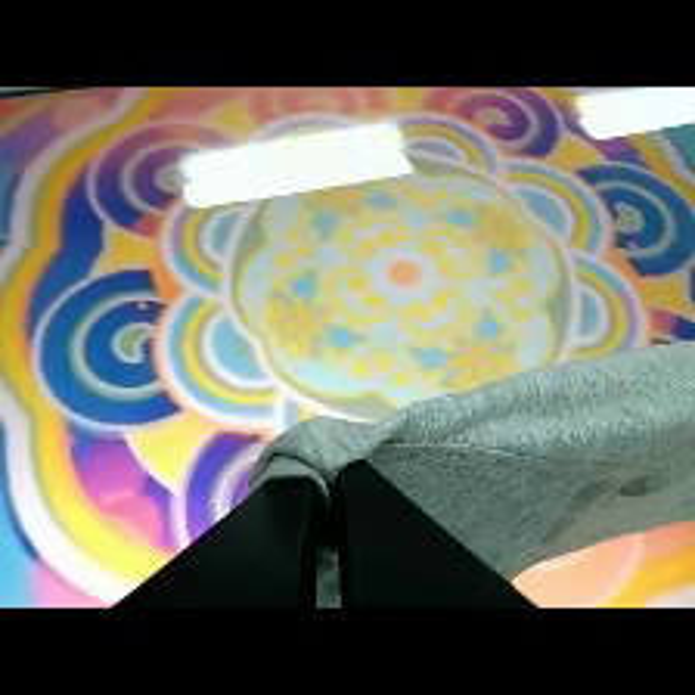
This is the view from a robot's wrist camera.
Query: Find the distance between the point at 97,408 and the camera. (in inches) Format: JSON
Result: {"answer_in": 28.0}
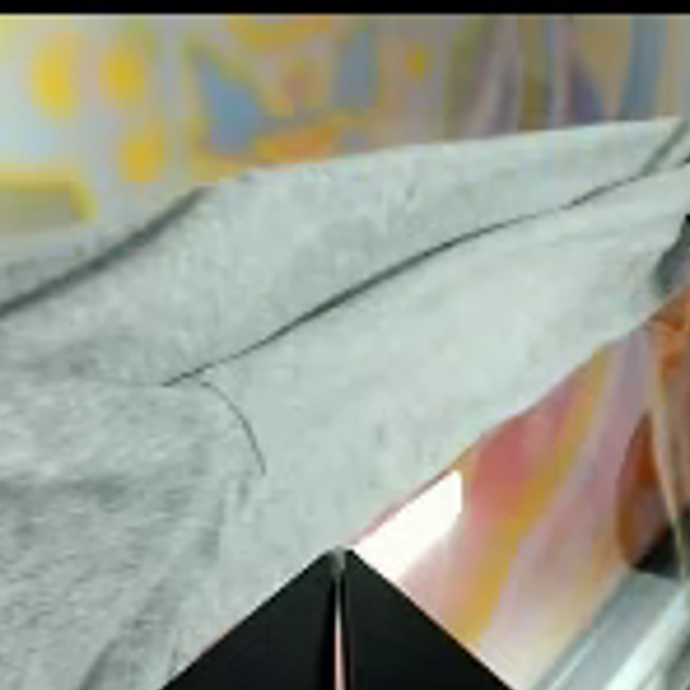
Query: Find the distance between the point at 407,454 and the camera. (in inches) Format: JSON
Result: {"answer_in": 19.7}
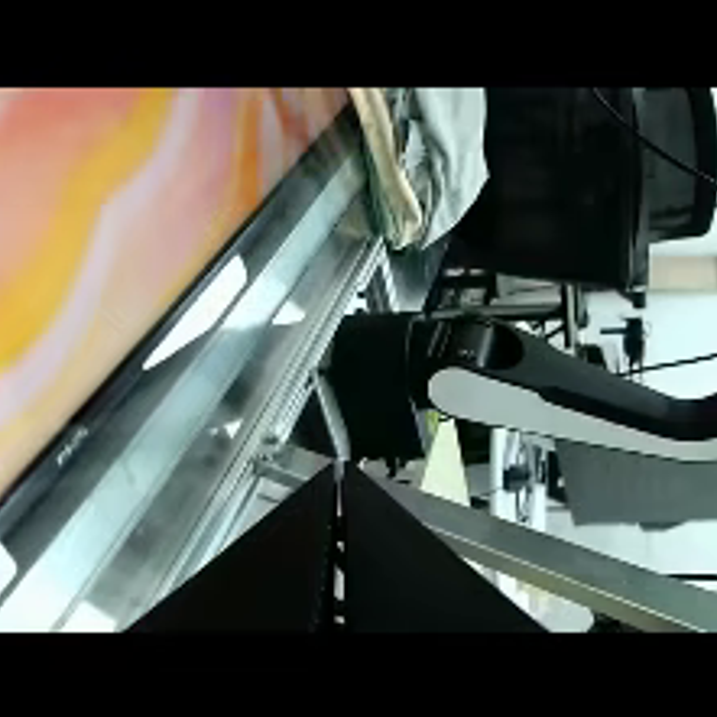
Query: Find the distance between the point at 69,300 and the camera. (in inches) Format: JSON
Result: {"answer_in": 16.9}
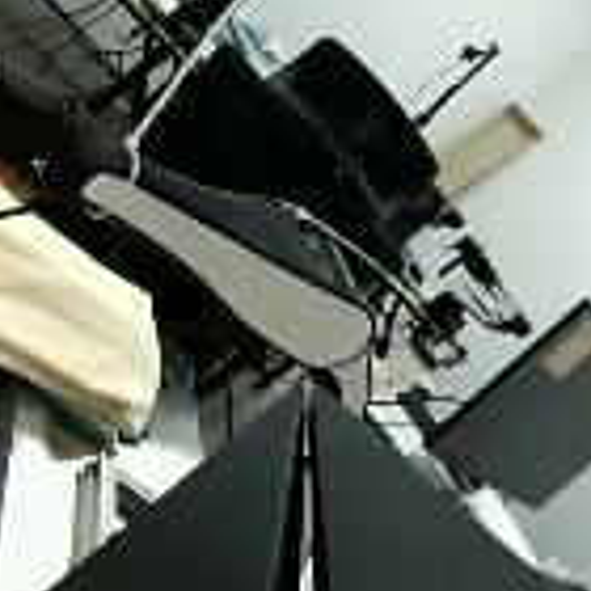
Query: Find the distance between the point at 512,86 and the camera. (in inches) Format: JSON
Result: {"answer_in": 179.7}
